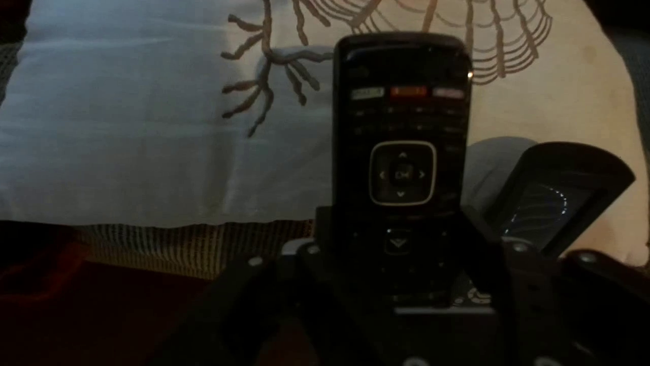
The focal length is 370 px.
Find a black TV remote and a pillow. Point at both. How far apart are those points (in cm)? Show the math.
Black TV remote: pixel (402, 71), depth ≈ 13.3 cm
Pillow: pixel (165, 123), depth ≈ 18.6 cm
Gap in the image plane ≈ 10.8 cm
Depth gap = 18.6 − 13.3 = 5.3 cm
Total distance = √(gap in the image plane² + depth gap²) = √(10.8² + 5.3²) = 12.0 cm
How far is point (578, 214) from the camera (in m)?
0.216
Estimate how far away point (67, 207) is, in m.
0.190
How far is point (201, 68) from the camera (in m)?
0.187
